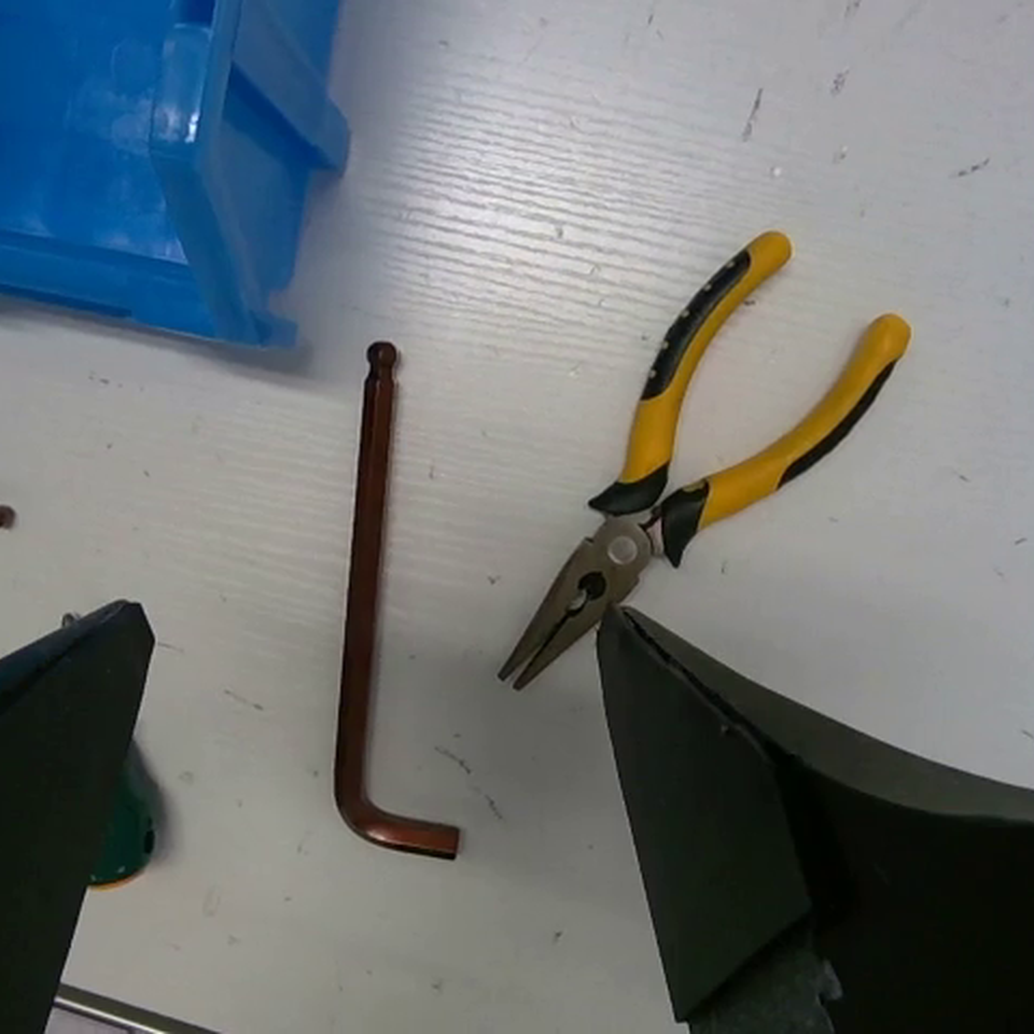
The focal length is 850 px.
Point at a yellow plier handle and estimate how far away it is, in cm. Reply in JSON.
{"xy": [724, 494], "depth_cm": 25.9}
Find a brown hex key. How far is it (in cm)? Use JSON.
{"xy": [380, 828], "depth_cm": 30.3}
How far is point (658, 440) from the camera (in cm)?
26.0
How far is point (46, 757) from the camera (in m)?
0.11
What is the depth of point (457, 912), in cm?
31.1
